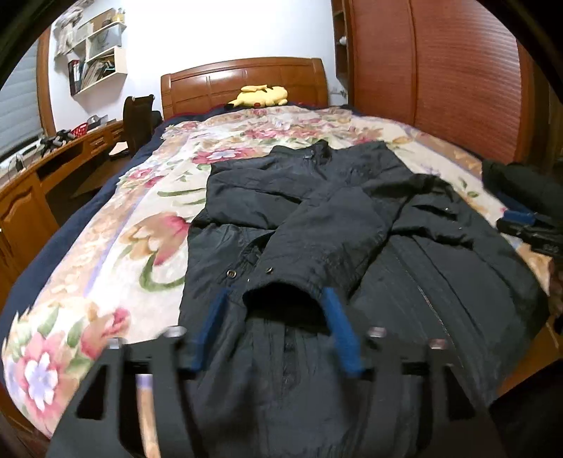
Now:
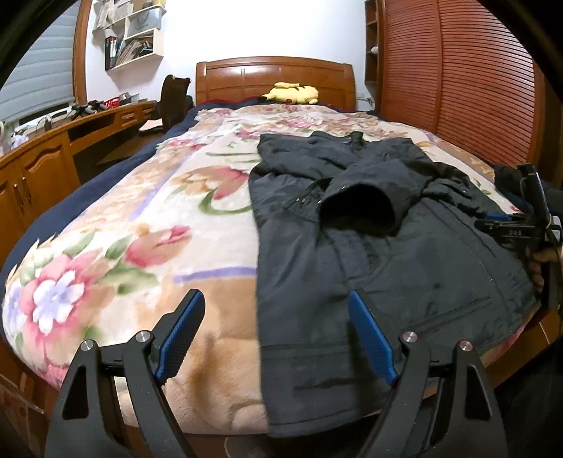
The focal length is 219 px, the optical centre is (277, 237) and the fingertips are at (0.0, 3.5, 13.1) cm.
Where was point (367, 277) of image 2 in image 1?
[278, 401]
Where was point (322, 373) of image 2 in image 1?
out of view
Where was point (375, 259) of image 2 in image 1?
[293, 376]
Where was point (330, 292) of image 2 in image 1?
[233, 422]
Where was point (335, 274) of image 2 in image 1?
[243, 395]
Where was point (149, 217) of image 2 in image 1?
[98, 293]
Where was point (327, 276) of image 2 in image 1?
[234, 398]
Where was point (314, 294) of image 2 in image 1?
[215, 423]
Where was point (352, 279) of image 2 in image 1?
[261, 405]
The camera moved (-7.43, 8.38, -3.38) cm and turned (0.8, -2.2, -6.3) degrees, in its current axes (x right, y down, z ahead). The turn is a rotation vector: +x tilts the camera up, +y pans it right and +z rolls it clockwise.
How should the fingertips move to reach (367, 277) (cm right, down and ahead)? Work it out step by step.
Same point in image 1: (278, 401)
Lens distortion: too large to triangulate
Depth ≈ 15.0 cm
Right of the camera ≈ 6.7 cm
Down from the camera ≈ 2.9 cm
Offset = (right, down, depth) − fingertips = (6.7, 2.9, 15.0) − (0.0, 3.5, 13.1) = (6.7, -0.6, 1.9) cm
Between the fingers? no
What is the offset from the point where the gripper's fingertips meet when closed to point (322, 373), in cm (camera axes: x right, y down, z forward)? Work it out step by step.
Same point in image 1: out of view, so can't triangulate
Depth ≈ 9.9 cm
Right of the camera ≈ 2.4 cm
Down from the camera ≈ 7.2 cm
Offset = (right, down, depth) − fingertips = (2.4, 7.2, 9.9) − (0.0, 3.5, 13.1) = (2.4, 3.7, -3.2) cm
Between the fingers? no
